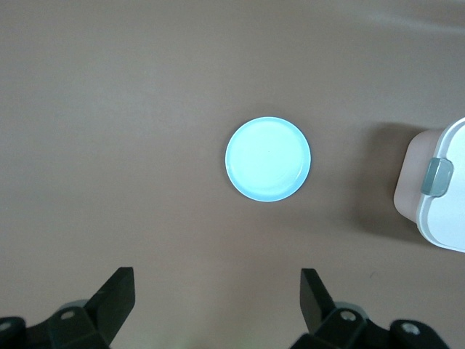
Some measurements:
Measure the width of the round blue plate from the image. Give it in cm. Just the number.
18.9
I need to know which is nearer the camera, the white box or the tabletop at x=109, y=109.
white box
